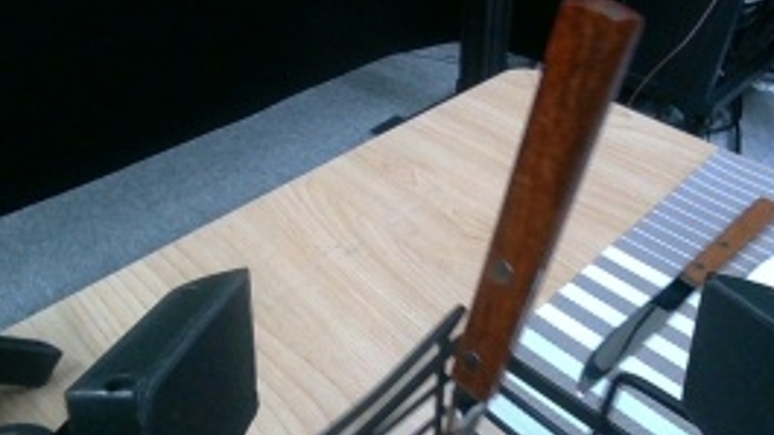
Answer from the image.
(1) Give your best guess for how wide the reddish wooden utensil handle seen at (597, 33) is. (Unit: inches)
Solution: Approximately 0.6 inches.
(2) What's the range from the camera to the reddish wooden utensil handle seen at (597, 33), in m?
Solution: Approximately 0.121 meters.
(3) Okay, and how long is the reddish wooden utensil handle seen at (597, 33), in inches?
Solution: Approximately 3.8 inches.
